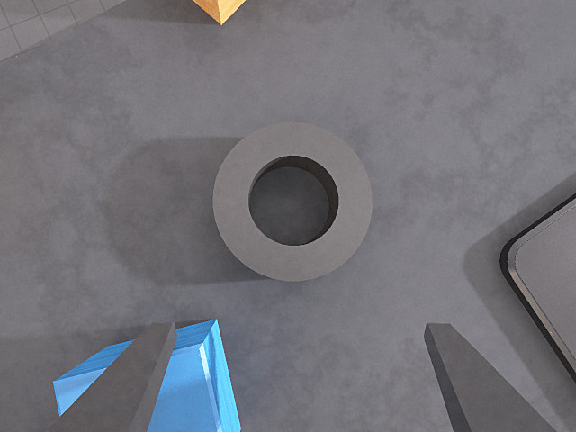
Q: From the camera's point of view, is the cube at [184, 387] more than 200 millimeters away? Format: JSON
A: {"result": false}
Q: From the camera's point of view, is the spot at pixel [566, 243] more than 70 millimeters away? Format: JSON
A: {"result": true}
Q: From the camera's point of view, is the spot at pixel [114, 233] more than 300 millimeters away? Format: JSON
A: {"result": false}
Q: From the camera's point of view, is the spot at pixel [59, 354] more than 300 millimeters away? Format: JSON
A: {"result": false}
Q: From the camera's point of view, is the spot at pixel [98, 214] more than 220 millimeters away? Format: JSON
A: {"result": false}
Q: From the camera's point of view, is the spot at pixel [180, 86] more than 200 millimeters away? Format: JSON
A: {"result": false}
